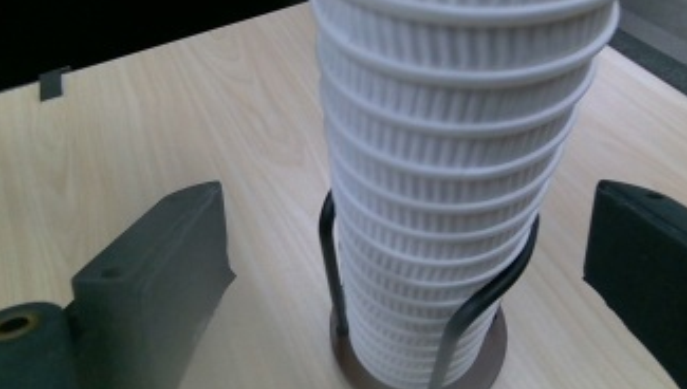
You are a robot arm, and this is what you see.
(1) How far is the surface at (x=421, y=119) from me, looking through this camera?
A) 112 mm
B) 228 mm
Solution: A) 112 mm
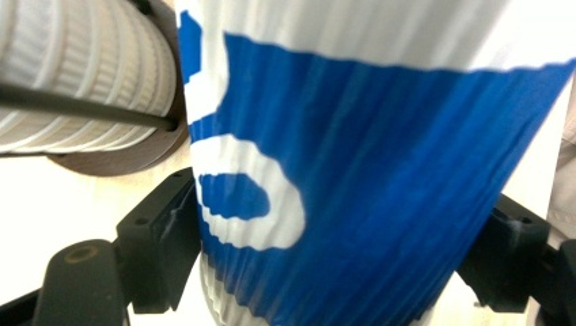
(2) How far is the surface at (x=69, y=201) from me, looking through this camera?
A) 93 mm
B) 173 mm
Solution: B) 173 mm
